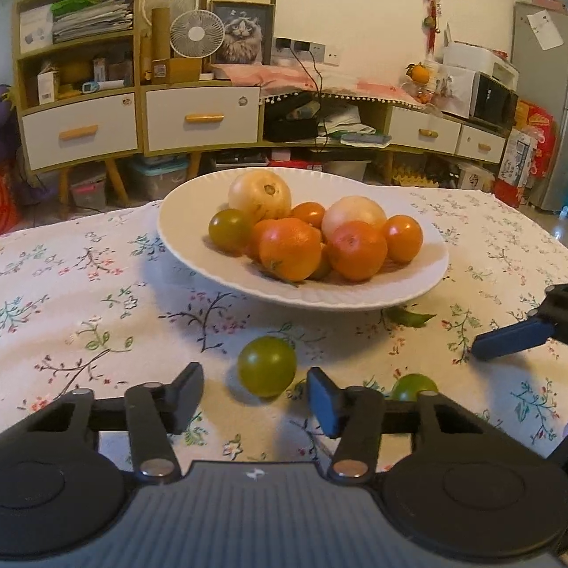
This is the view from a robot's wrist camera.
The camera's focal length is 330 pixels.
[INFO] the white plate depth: 23.6 cm
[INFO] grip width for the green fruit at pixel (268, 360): 2.9 cm
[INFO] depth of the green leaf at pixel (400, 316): 21.0 cm
